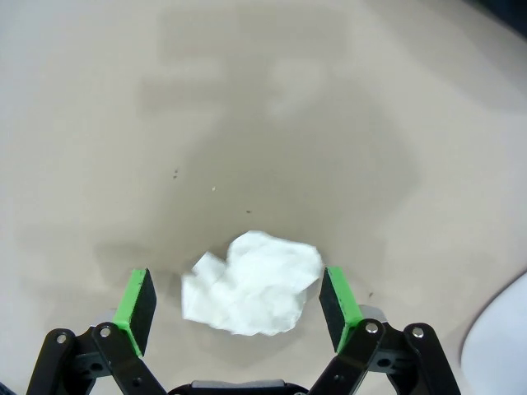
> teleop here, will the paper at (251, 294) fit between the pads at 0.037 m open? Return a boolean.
false
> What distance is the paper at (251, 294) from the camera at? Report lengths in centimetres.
Approximately 13.2 cm.
